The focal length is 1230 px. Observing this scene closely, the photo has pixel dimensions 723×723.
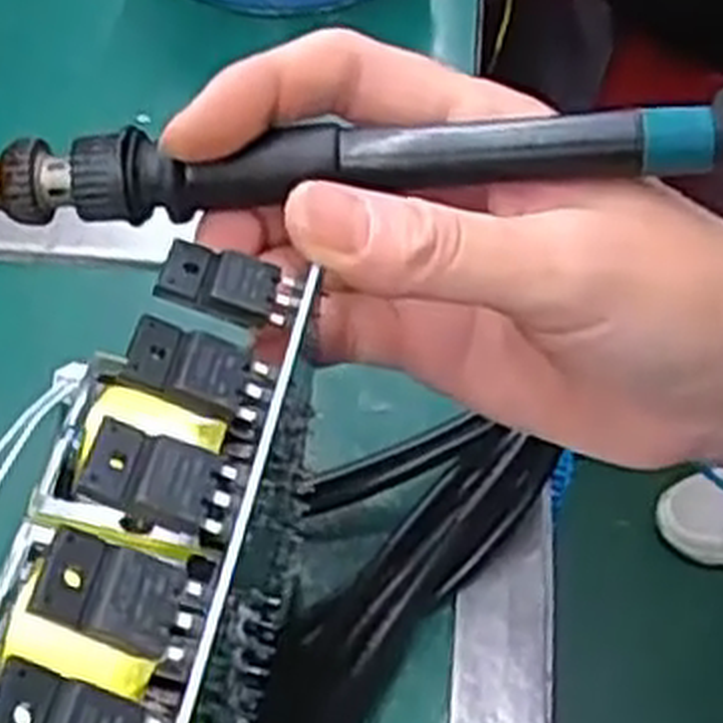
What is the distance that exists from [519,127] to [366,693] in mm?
158

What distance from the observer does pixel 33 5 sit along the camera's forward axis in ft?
1.681

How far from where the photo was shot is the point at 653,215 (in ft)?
0.835

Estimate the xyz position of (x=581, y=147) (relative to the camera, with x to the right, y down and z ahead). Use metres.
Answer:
(0.045, -0.044, 0.252)

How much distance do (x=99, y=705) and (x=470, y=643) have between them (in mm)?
164

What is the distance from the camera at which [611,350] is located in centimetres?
24.9

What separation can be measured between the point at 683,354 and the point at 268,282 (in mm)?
85

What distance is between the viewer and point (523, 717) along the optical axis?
0.323 m

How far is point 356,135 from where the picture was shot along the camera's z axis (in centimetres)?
25.9

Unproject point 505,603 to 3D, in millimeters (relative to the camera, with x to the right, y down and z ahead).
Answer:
(39, 65, 342)

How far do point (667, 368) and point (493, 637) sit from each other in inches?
4.45

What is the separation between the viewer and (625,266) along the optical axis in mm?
243

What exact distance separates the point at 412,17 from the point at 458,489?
263mm

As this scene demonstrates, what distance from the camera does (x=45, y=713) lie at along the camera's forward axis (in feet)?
0.606

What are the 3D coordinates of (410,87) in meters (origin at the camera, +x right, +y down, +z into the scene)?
(0.011, -0.059, 0.261)

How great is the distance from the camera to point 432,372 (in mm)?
287

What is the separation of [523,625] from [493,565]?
0.018 meters

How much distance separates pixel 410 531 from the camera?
13.70 inches
